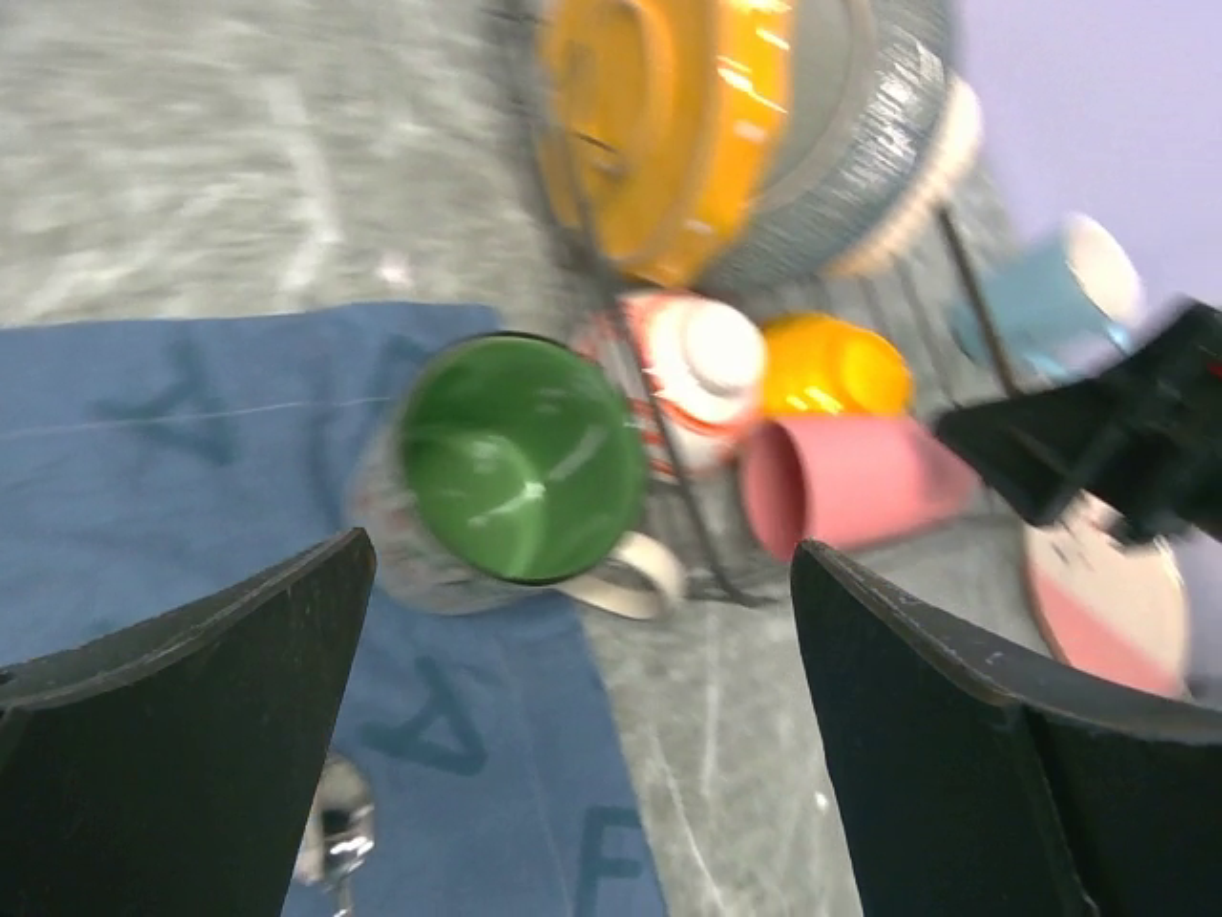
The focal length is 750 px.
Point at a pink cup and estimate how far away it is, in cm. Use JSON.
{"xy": [850, 482], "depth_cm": 37.0}
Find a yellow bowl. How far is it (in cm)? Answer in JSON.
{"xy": [669, 86], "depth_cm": 33.7}
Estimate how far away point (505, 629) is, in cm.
37.0
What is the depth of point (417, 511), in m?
0.258
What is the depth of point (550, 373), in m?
0.315
